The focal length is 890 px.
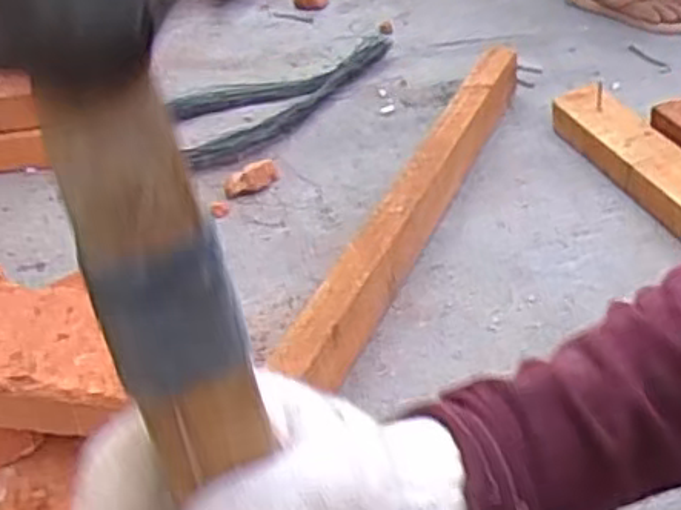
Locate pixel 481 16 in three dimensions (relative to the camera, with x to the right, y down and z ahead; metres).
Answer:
(0.213, -0.360, 1.340)

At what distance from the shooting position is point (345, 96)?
1.169m

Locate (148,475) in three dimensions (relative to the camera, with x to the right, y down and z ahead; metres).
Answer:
(-0.057, 0.066, 0.269)

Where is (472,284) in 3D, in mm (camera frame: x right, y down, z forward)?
(128, 29, 860)

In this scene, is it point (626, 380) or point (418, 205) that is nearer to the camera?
point (626, 380)

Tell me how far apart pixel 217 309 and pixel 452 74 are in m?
1.045

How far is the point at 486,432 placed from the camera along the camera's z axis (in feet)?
0.978

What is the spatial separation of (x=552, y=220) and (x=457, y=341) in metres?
0.198

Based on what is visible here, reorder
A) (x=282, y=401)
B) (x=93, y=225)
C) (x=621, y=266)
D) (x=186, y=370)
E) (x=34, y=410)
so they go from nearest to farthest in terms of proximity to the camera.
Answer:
(x=93, y=225), (x=186, y=370), (x=282, y=401), (x=34, y=410), (x=621, y=266)

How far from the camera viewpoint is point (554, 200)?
3.118 ft

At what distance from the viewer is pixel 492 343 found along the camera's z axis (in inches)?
31.40

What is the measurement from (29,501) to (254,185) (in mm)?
467

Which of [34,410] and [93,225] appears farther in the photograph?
[34,410]

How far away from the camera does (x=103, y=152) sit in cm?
20.7

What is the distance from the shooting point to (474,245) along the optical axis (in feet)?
2.983

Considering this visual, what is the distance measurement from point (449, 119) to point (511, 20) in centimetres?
41.3

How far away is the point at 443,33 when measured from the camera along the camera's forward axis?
130.6 centimetres

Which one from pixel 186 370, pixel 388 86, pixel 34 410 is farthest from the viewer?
pixel 388 86

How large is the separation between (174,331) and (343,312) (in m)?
0.543

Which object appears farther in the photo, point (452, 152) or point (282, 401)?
point (452, 152)

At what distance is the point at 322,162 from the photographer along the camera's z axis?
106.7cm

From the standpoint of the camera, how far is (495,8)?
1353 millimetres

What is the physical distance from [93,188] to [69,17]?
0.140ft
